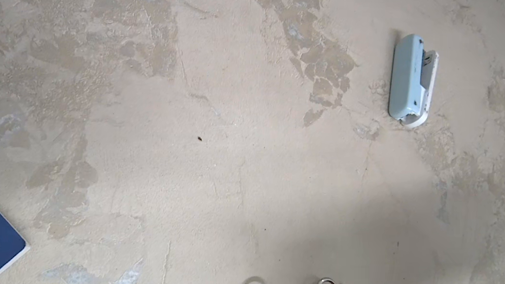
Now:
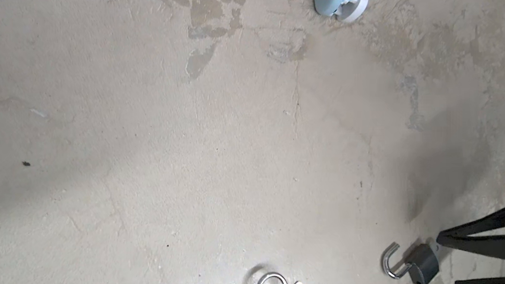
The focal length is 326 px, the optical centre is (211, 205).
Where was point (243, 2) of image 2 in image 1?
[345, 91]
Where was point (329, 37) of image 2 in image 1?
[394, 133]
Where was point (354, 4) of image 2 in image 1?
[416, 116]
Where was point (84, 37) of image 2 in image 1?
[251, 77]
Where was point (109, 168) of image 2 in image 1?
[244, 162]
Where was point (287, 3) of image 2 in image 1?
[371, 101]
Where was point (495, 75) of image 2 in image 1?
[503, 204]
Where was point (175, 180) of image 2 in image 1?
[280, 186]
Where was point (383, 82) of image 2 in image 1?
[424, 177]
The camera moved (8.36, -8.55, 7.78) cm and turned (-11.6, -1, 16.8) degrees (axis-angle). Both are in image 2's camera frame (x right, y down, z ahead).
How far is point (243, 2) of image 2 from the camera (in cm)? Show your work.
Same point in image 1: (345, 91)
Lens distortion: small, but non-square pixels can throw off triangulation
Estimated depth ≈ 26.4 cm
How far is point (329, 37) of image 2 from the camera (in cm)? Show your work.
Same point in image 1: (394, 133)
Lens distortion: small, but non-square pixels can throw off triangulation
Estimated depth ≈ 29.9 cm
